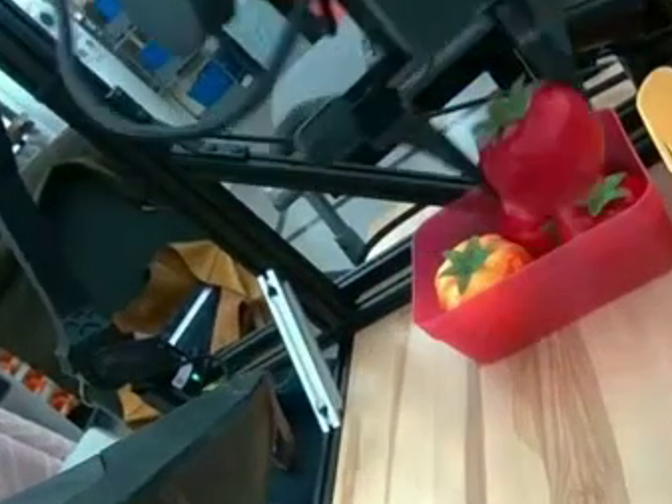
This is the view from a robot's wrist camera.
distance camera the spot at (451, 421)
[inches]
18.2 in
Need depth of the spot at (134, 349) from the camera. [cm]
69.6 cm
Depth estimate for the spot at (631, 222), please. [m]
0.380 m
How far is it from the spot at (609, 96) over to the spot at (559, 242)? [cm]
21.4 cm
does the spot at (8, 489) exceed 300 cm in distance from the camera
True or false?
false
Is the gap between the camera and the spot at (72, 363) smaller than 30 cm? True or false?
false
